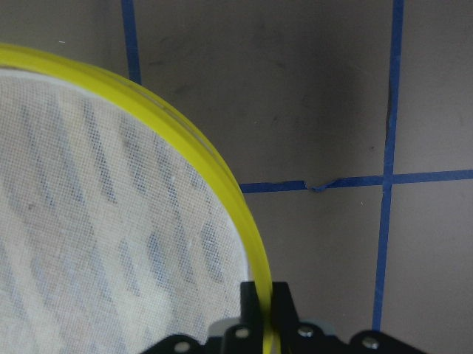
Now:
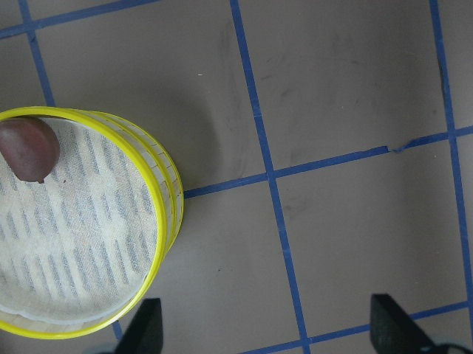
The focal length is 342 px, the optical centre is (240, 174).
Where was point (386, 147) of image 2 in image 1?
[303, 182]
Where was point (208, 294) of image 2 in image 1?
hidden
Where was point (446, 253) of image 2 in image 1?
[353, 316]
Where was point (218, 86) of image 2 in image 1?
[87, 63]
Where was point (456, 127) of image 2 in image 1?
[394, 172]
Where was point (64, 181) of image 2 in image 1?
out of view
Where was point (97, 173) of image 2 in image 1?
out of view
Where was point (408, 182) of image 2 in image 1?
[323, 229]
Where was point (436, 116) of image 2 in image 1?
[373, 154]
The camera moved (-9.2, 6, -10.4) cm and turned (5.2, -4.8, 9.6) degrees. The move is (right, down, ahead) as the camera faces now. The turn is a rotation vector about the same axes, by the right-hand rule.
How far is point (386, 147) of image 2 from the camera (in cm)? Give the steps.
Same point in image 1: (303, 182)
Lens distortion: small
With the camera's turn undone = (303, 182) rotated by (-5.2, 4.8, -9.6) degrees = (337, 200)
Parallax in y = 200 - 147 = 53 px
Pixels from centre = 200 - 174 = 26 px
Depth = (focal length * move down - pixels from centre * move ahead) / parallax = (342 * 6 - 26 * (-10.4)) / 53 = (2052 - (-270.4)) / 53 = 2322.4 / 53 = 43.8 cm
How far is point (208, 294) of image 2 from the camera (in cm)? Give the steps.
Same point in image 1: hidden, so can't triangulate
Depth ~ 45.6 cm
